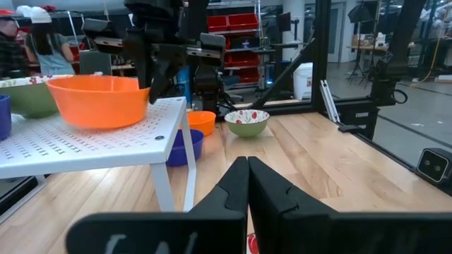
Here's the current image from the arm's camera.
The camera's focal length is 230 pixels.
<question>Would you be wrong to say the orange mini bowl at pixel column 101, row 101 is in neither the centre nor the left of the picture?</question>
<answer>yes</answer>
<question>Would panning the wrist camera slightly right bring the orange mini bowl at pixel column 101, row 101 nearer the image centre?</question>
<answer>no</answer>
